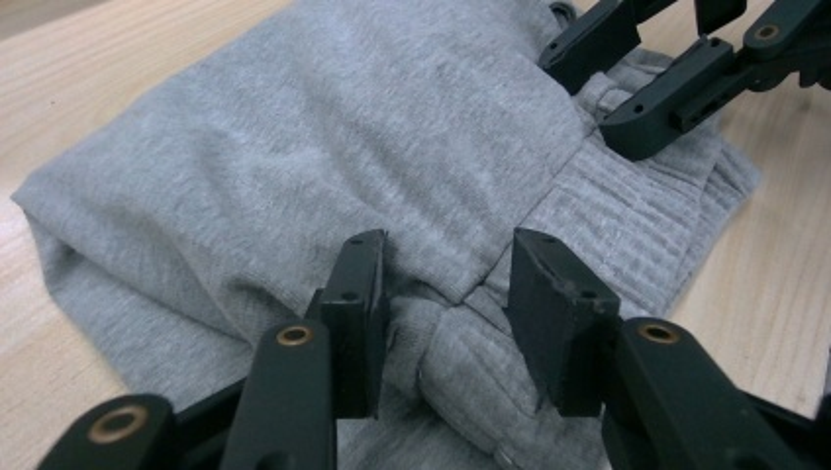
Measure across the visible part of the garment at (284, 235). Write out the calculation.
Physical span: about 22.3 cm
Edge pixels: (34, 235), (718, 235)
Apparent span = 718 - 34 = 684 px
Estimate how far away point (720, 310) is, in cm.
14.0
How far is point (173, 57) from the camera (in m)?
0.197
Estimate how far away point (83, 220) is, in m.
0.114
